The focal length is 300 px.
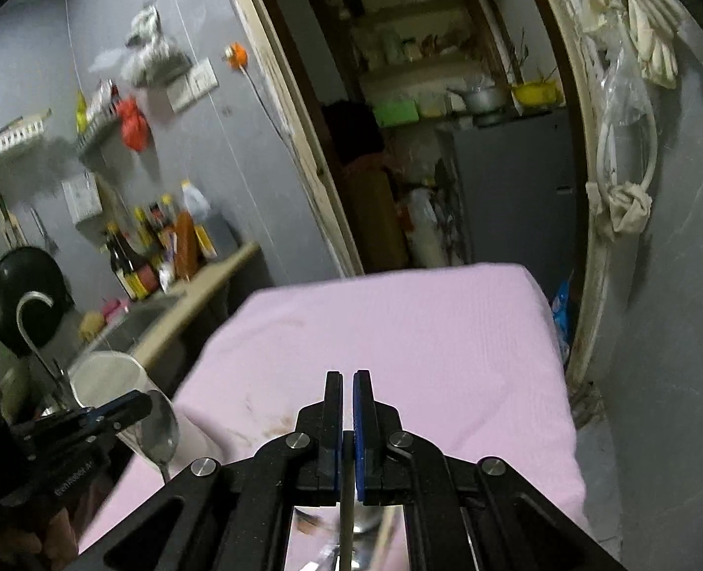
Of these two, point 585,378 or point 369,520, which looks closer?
point 369,520

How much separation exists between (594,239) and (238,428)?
2.857ft

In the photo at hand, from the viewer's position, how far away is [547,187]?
0.877 metres

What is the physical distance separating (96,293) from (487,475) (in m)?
1.161

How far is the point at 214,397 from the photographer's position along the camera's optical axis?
1.114 ft

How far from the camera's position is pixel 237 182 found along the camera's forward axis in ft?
2.474

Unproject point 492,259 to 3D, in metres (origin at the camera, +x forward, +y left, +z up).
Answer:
(1.082, -0.543, 0.104)

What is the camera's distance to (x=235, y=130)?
668 millimetres

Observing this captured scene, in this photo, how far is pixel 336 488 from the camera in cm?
6.5

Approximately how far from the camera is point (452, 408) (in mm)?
244

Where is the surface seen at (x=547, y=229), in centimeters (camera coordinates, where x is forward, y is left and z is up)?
(95.8, -73.8, 22.1)

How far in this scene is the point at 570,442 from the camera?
6.85 inches

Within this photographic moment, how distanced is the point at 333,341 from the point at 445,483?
30.9 centimetres

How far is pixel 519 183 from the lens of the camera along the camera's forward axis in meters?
0.896

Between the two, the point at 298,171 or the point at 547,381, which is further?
the point at 298,171

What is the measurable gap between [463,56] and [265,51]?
1467mm

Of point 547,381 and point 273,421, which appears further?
point 273,421
